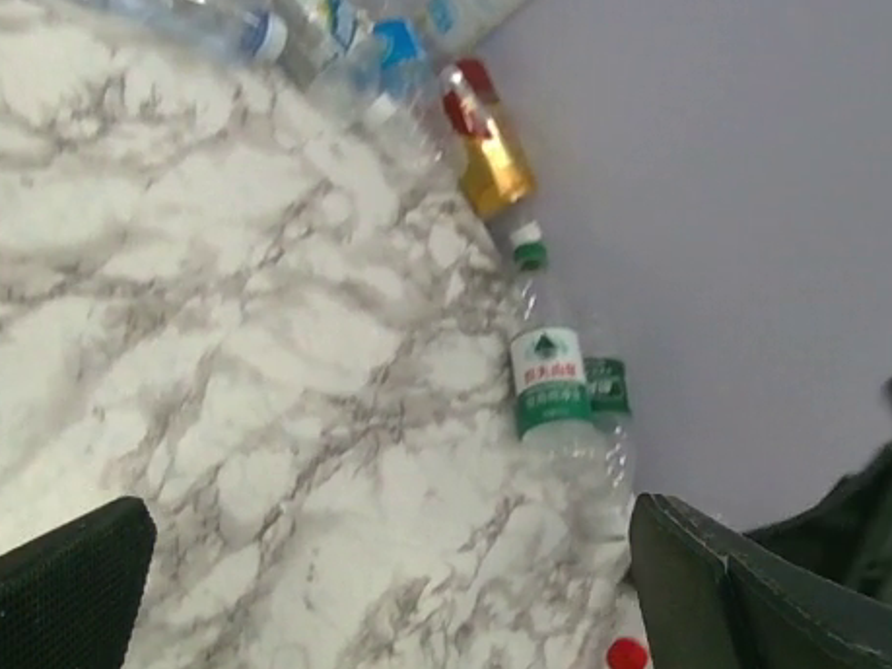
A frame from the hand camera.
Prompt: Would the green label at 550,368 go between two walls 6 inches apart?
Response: Yep.

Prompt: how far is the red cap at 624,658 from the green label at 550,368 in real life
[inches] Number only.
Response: 9.8

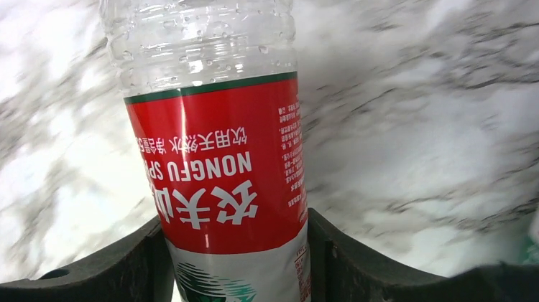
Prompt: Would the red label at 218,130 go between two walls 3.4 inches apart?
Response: Yep.

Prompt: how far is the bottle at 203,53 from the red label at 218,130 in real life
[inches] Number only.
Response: 0.8

